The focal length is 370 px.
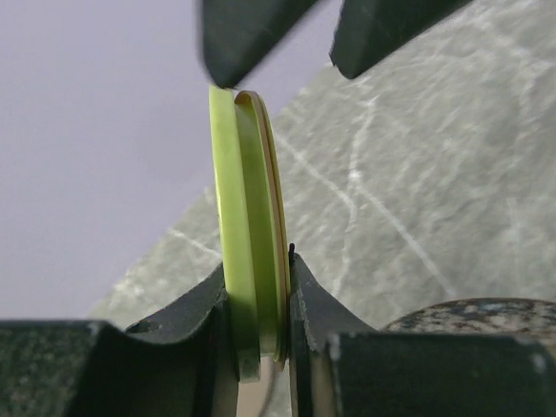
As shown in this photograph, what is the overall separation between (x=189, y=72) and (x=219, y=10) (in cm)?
52.5

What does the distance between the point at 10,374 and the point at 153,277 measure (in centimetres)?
54.3

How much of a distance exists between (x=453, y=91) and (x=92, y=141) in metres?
0.480

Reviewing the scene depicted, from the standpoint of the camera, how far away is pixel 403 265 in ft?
1.034

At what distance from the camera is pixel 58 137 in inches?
20.16

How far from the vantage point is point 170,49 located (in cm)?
55.0

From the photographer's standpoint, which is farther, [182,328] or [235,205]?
[235,205]

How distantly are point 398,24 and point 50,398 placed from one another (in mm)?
150

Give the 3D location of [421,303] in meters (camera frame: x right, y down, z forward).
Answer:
(0.111, 0.074, 0.284)

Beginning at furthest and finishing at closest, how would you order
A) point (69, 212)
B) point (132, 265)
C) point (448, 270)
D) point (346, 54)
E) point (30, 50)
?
1. point (132, 265)
2. point (69, 212)
3. point (30, 50)
4. point (448, 270)
5. point (346, 54)

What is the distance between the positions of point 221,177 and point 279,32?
38mm

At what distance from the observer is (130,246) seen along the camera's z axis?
0.602m

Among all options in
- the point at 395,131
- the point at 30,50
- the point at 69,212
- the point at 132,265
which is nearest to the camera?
the point at 395,131

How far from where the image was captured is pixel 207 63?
0.314 feet

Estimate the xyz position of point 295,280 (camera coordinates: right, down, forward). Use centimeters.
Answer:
(0.5, 2.1, 11.0)

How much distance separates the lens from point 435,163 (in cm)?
36.9

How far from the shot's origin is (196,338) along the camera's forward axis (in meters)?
0.067

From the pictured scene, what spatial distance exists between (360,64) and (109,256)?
1.802 feet

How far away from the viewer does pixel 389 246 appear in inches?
13.25

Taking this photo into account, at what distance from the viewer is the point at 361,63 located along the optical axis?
150mm

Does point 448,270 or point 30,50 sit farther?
point 30,50

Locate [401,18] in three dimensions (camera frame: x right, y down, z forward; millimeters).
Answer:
(45, -69, 136)
